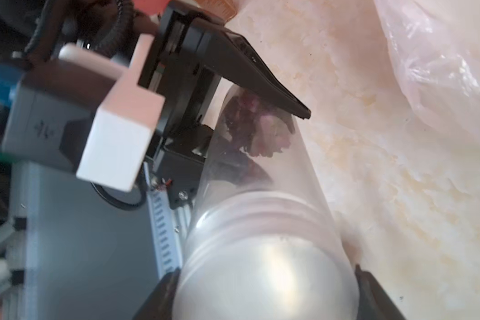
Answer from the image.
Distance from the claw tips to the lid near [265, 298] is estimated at 1.1 cm.
